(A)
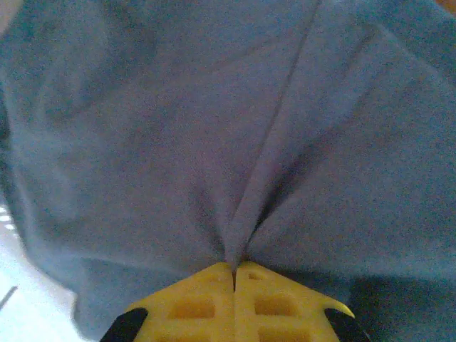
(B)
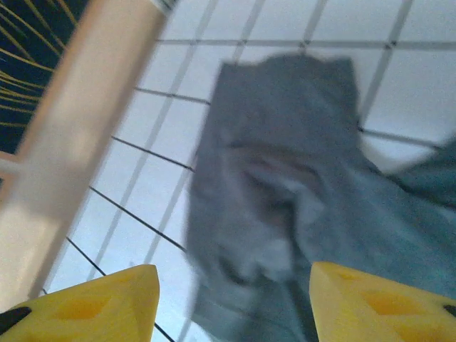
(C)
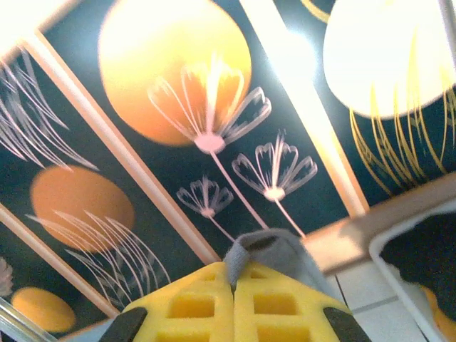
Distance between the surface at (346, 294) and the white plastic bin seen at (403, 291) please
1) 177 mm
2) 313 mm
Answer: 1) 177 mm
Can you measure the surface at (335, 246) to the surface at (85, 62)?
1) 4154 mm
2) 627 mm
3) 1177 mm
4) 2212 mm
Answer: 2) 627 mm
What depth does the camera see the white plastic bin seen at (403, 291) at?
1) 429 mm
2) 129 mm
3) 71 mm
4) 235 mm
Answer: 1) 429 mm
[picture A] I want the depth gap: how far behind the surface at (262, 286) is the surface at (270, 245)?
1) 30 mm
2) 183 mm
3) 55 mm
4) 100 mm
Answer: 1) 30 mm
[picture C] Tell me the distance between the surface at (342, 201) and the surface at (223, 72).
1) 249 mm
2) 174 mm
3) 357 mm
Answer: 3) 357 mm
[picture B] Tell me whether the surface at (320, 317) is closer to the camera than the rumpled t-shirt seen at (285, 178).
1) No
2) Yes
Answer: 2) Yes
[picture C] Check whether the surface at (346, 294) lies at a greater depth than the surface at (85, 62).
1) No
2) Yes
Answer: 2) Yes
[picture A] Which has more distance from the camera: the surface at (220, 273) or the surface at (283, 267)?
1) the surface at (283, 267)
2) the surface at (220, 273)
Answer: 1) the surface at (283, 267)
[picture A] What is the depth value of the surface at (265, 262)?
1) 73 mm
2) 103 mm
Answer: 2) 103 mm
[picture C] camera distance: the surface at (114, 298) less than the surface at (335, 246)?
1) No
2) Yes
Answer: 1) No
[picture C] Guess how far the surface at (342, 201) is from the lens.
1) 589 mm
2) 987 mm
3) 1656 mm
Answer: 1) 589 mm
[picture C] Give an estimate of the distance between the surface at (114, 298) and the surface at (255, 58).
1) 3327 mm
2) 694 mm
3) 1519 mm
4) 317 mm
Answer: 2) 694 mm
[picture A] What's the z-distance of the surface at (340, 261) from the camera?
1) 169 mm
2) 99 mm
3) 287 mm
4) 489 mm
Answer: 2) 99 mm
